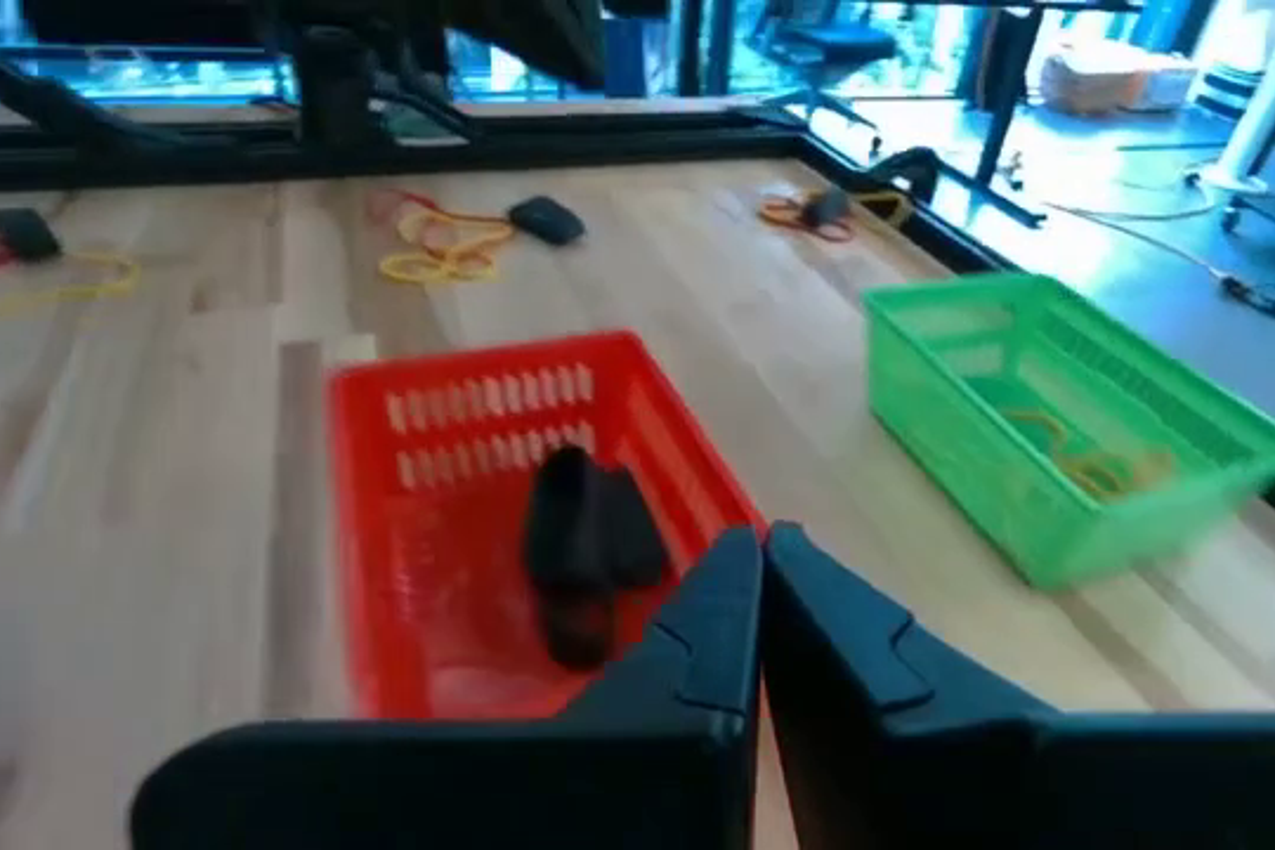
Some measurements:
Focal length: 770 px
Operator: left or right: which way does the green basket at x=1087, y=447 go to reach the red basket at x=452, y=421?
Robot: left
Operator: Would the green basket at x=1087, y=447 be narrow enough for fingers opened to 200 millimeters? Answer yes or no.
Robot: Yes
